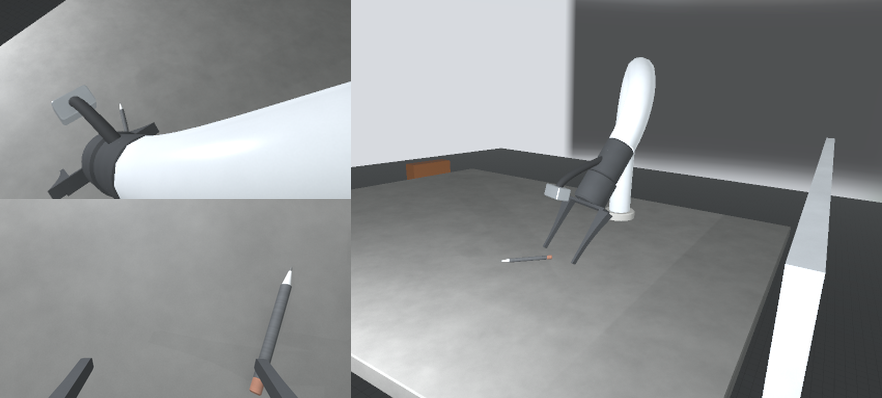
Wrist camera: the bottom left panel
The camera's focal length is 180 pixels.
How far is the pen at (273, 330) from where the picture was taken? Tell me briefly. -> Close to 13.9 cm.
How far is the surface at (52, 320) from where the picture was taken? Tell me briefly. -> Close to 15.0 cm.
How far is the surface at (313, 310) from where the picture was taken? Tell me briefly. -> Close to 15.2 cm.
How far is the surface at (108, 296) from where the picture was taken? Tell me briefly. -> Close to 15.6 cm.
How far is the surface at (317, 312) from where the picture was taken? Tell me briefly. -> Close to 15.1 cm.
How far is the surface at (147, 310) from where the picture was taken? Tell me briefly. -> Close to 15.2 cm.
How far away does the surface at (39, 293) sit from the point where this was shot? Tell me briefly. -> Approximately 15.7 cm.
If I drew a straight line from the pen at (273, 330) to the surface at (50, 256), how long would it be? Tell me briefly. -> ~20.0 cm
